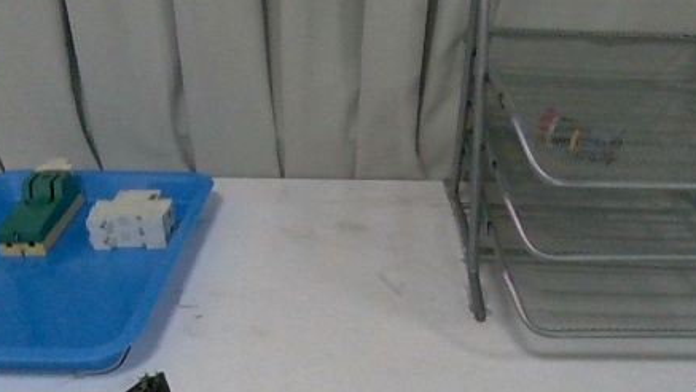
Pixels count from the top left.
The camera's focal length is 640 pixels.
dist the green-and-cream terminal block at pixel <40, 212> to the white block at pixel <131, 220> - 10.6 centimetres
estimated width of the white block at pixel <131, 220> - 8.2 centimetres
